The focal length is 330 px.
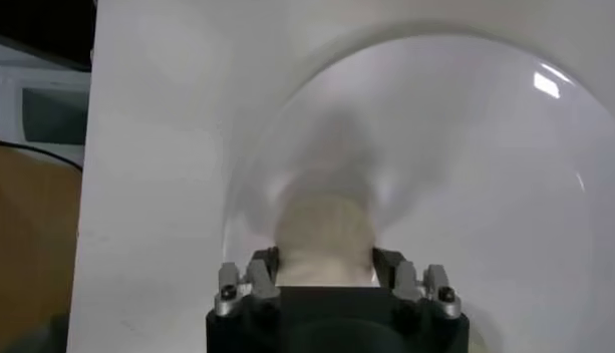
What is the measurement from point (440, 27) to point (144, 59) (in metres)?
0.231

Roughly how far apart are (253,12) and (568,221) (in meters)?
0.295

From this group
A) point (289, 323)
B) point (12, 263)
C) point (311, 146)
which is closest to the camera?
point (289, 323)

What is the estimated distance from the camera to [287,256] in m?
0.237

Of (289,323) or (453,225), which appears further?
(453,225)

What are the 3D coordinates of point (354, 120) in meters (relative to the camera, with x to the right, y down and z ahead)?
(0.035, -0.041, 0.241)

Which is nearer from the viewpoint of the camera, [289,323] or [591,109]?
[289,323]

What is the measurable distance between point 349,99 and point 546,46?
0.168 m

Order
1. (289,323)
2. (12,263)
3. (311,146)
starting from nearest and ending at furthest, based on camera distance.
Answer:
(289,323), (311,146), (12,263)

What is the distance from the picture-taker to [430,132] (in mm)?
247

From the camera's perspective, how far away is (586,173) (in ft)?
0.820

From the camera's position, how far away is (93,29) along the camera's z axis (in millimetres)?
705

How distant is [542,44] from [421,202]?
0.523ft

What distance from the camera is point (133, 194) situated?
25.0 cm

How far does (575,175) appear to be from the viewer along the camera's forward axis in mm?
251

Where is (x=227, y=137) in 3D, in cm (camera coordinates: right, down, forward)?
(-6.1, -2.9, 25.2)

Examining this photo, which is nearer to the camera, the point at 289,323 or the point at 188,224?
the point at 289,323

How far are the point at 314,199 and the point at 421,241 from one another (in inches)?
3.57

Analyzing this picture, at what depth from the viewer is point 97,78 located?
25.2 cm

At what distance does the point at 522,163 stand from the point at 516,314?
0.117 meters

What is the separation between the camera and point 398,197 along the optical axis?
24.9cm

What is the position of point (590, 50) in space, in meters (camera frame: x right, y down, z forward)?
(0.226, -0.100, 0.258)

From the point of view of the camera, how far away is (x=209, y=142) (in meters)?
0.251
